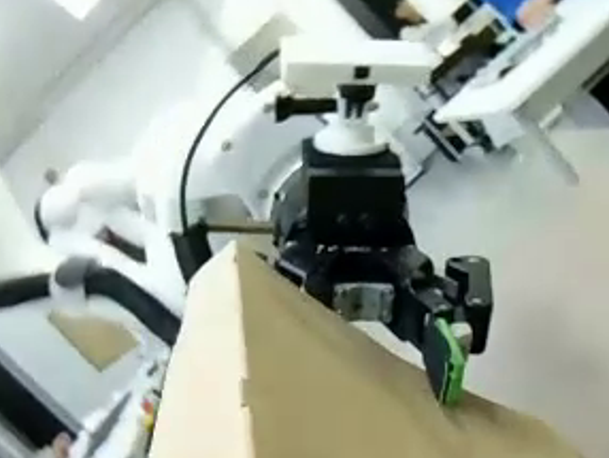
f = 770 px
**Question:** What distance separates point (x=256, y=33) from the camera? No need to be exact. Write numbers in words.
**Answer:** five hundred eighty-seven centimetres

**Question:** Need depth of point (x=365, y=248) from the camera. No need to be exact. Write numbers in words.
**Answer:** forty centimetres

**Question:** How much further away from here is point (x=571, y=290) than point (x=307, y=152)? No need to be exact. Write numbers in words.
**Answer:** twenty-five centimetres

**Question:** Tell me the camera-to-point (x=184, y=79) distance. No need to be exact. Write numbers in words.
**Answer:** five hundred seventy-nine centimetres

